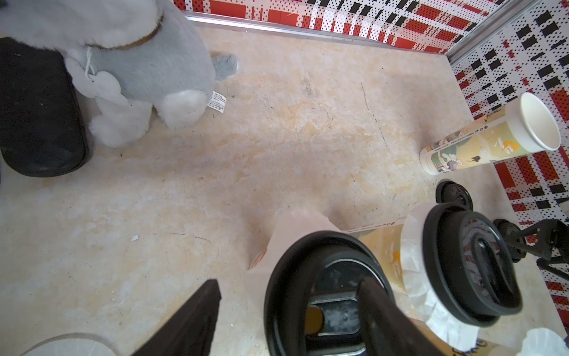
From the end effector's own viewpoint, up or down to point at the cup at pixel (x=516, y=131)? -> Up
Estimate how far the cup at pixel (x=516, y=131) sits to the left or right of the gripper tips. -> Right 0.332 meters
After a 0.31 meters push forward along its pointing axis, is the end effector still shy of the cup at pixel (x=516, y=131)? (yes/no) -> No
